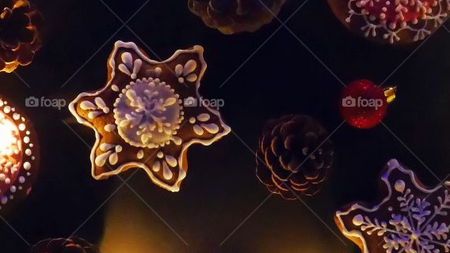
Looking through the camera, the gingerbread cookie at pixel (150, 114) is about 438 millimetres away.
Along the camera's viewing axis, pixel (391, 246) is 446 millimetres out.
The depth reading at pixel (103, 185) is 461 millimetres.
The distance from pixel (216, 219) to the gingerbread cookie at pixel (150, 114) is 65 millimetres.
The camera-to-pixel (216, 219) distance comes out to 458 millimetres.
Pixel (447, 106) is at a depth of 461 millimetres.
